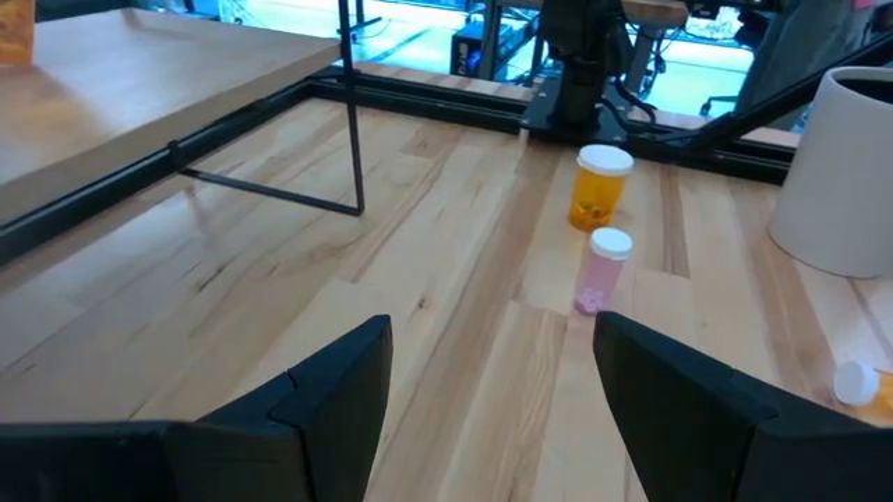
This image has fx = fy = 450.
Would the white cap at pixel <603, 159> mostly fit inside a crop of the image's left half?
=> no
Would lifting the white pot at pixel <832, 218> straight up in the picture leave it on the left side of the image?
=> no
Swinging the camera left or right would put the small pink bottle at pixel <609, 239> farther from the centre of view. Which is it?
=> left
